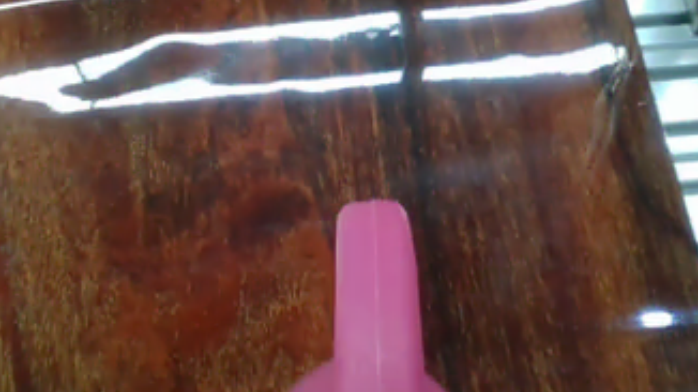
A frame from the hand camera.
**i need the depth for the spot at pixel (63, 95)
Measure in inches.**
approx. 23.5 inches

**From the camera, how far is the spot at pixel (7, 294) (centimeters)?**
approx. 54.9 centimeters

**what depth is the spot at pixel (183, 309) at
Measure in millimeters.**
approx. 543 millimeters

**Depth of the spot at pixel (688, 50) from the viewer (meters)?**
approx. 0.610 meters

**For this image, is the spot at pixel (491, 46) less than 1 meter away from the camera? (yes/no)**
yes

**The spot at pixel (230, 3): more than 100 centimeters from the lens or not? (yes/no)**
no

